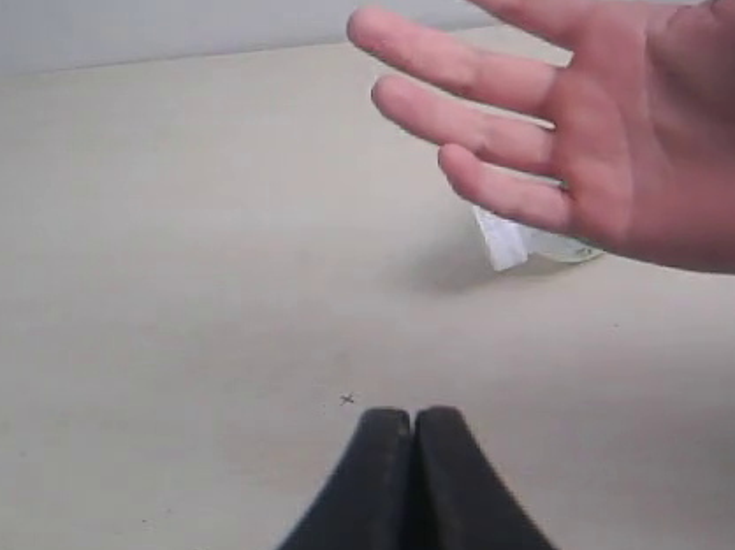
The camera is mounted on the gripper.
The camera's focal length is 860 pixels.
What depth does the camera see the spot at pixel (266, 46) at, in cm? About 84.3 centimetres
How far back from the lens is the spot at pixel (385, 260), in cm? About 55.2 centimetres
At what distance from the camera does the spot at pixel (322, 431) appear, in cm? About 47.2 centimetres
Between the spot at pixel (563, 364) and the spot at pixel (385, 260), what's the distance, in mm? About 150 millimetres
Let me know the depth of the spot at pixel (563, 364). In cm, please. About 44.4 centimetres
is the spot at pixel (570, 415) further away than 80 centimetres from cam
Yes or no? No
